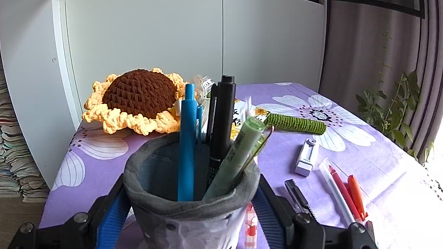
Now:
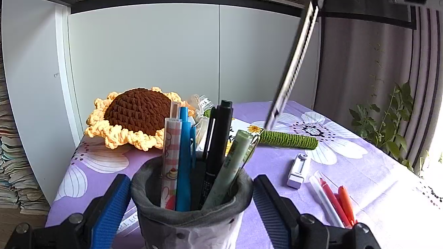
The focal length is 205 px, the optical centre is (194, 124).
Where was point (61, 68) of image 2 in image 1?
[59, 53]
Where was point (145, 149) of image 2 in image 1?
[145, 133]
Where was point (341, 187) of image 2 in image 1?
[350, 176]
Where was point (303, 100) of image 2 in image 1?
[308, 83]
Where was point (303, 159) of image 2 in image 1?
[312, 145]
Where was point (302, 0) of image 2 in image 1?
out of view
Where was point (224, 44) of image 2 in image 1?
[227, 24]
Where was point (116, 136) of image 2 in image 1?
[114, 120]
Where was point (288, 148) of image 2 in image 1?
[295, 132]
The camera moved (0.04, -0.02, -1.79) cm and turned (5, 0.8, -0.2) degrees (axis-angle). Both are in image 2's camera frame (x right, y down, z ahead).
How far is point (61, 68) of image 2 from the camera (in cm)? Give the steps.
Same point in image 1: (59, 53)
Lens distortion: too large to triangulate
Depth by eye ≈ 52.4 cm
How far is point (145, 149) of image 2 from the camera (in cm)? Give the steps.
Same point in image 1: (145, 133)
Lens distortion: small
Corrected for the turn = (145, 133) rotated by (-5, -0.8, 0.2) degrees = (142, 151)
Disparity in x = 142 - 145 = -3 px, too small to triangulate
Depth by eye ≈ 28.1 cm
